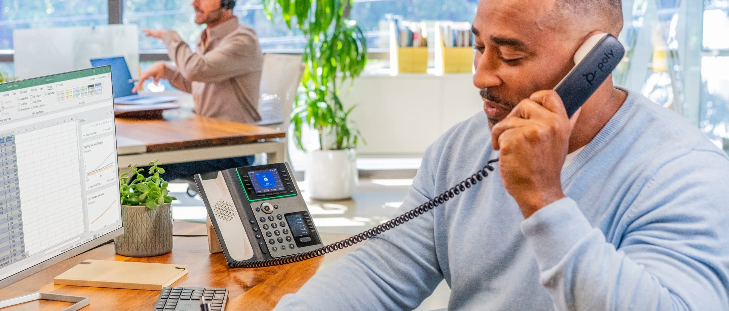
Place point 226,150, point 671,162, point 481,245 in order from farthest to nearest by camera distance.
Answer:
point 226,150, point 481,245, point 671,162

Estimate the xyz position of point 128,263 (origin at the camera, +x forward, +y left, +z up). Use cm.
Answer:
(133, 46, -21)

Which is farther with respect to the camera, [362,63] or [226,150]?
[362,63]

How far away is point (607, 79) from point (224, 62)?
2.85 m

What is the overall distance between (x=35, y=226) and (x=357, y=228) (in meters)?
2.89

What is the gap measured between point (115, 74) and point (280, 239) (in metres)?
2.22

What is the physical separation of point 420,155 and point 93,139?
3.97 metres

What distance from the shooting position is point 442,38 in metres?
5.07

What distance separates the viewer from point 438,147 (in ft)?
4.21

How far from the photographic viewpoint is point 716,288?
2.74 ft

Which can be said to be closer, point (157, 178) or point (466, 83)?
point (157, 178)

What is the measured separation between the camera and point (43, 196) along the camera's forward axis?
109 centimetres

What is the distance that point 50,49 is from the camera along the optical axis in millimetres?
3127

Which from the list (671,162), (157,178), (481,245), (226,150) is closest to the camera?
(671,162)

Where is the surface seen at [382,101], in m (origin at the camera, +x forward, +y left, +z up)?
(5.00, -0.13, 0.40)

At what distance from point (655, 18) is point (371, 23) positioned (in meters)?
2.33

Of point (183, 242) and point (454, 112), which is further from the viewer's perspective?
point (454, 112)

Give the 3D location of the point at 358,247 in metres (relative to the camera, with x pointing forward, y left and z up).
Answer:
(1.23, 0.01, -0.17)

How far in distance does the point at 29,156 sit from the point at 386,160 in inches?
182

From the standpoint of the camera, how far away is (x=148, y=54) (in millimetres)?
5496

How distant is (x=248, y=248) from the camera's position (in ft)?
4.53

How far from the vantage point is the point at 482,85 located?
3.40ft

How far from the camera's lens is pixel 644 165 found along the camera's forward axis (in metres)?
0.97
